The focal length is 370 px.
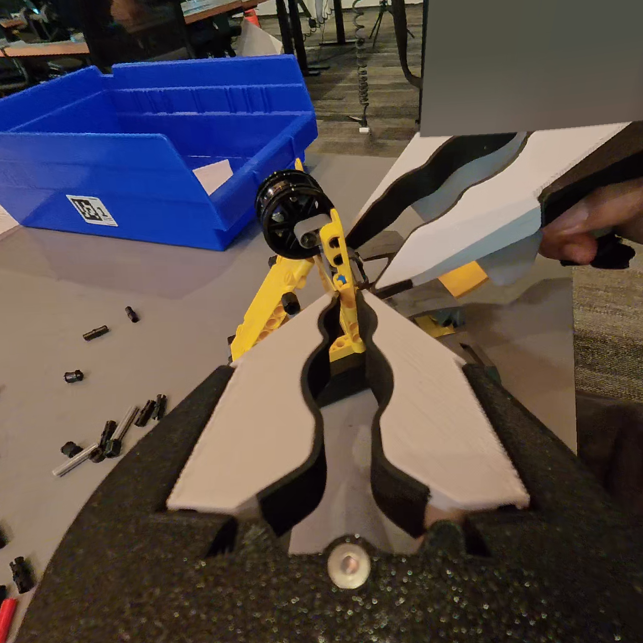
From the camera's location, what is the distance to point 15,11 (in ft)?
10.30

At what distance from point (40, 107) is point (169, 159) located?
28.7 centimetres

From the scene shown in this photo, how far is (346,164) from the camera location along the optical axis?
1.416 feet

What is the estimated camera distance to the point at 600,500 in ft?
0.20

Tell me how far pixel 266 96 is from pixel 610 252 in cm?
38.0

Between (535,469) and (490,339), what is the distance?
172mm

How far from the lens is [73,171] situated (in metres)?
0.33

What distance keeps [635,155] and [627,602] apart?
12.6 centimetres

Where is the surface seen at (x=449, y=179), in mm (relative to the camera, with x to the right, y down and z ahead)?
(62, -67, 171)

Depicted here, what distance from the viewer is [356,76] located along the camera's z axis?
3.32 metres

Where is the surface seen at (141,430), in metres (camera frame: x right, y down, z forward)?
(-0.102, 0.063, 0.221)

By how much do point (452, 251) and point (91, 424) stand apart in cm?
22.5

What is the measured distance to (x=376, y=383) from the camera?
0.349ft

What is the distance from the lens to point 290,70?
394 mm

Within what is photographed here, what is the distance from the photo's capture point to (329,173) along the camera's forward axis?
0.42m

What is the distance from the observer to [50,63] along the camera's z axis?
1767 mm

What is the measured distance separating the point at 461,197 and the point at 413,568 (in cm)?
12.5

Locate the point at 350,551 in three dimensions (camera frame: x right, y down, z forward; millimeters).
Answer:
(5, 35, 55)
